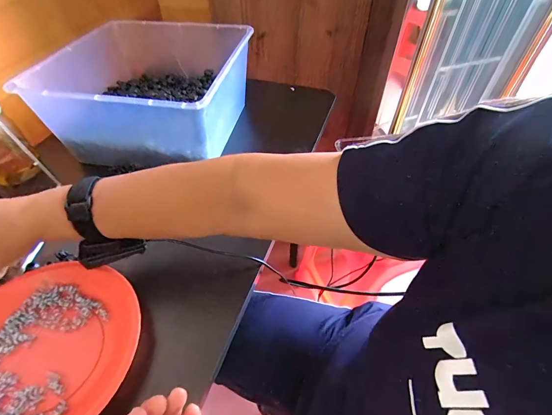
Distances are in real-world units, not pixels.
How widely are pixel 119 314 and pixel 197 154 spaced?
24.6 cm

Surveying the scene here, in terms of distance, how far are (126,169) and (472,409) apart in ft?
1.762

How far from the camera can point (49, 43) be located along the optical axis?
699 millimetres

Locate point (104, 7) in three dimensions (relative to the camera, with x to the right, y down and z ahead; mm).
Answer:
(-418, -485, 736)

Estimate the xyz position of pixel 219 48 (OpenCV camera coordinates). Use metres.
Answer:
(-0.116, -0.325, 0.622)

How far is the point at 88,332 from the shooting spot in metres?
0.331

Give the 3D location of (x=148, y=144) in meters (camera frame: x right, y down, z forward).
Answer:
(-0.194, -0.095, 0.457)

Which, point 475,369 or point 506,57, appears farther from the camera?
point 506,57

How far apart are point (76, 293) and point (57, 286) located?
0.96 inches

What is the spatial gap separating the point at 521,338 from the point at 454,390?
0.050m

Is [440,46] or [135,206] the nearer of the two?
[135,206]

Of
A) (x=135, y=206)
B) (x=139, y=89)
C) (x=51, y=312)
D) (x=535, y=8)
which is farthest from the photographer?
(x=535, y=8)

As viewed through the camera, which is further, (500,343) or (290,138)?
(290,138)

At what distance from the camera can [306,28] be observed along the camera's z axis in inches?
29.24

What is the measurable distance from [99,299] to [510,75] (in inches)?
43.50

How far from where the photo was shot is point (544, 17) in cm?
73.1

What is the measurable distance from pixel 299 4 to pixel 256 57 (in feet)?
0.646

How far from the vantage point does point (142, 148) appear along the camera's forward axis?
1.527 feet

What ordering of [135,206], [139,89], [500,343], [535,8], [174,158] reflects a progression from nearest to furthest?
[500,343] < [135,206] < [174,158] < [139,89] < [535,8]

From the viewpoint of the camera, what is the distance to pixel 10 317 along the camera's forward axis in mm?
332

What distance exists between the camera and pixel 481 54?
2.550 ft

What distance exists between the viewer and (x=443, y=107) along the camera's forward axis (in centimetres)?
90.0

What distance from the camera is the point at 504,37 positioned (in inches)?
29.52
